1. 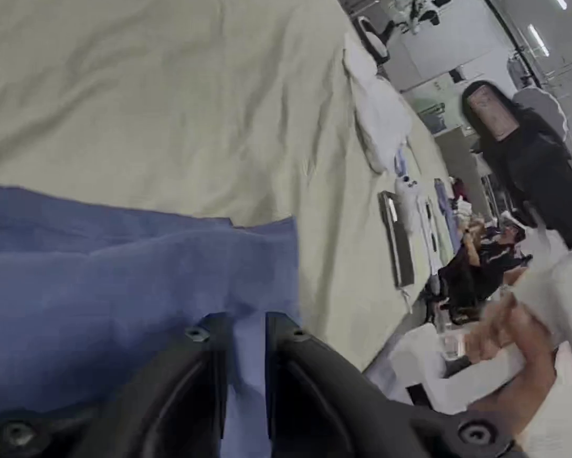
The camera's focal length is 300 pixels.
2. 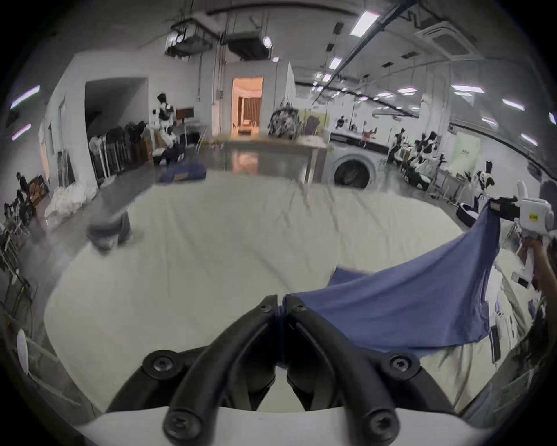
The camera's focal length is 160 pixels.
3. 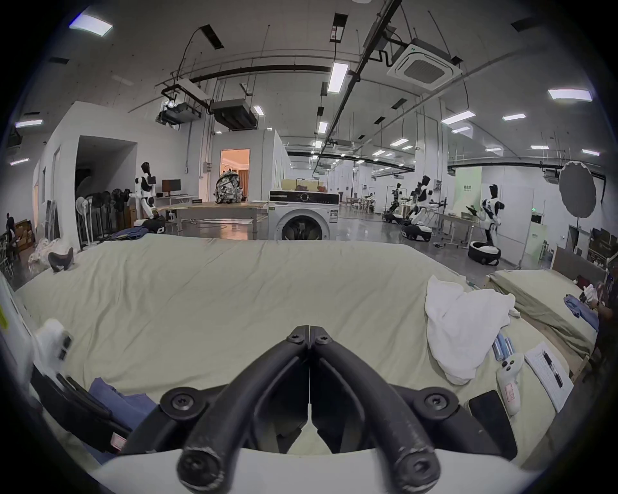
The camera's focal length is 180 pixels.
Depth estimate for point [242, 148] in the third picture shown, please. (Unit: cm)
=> I'd say 559.8 centimeters.
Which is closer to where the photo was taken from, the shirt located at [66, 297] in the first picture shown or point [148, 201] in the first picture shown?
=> Going with the shirt located at [66, 297] in the first picture shown.
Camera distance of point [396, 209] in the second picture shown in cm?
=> Point [396, 209] in the second picture shown sits about 74.2 centimeters away.
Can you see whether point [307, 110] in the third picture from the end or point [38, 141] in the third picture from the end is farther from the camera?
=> That would be point [307, 110] in the third picture from the end.
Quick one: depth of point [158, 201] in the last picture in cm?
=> 420.5 centimeters or so.
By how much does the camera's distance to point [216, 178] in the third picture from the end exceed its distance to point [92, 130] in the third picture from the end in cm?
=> 7.6 centimeters.
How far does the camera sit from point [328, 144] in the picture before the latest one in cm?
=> 124.9 centimeters from the camera.
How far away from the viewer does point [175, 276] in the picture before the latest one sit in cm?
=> It's roughly 34.8 centimeters from the lens.
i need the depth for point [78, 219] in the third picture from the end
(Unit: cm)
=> Estimated at 12.9 centimeters.
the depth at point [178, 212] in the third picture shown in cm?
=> Somewhere near 134.8 centimeters.
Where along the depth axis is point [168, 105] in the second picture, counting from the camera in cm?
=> That's 228.0 centimeters.
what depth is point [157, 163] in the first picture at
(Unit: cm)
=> About 17.9 centimeters from the camera.
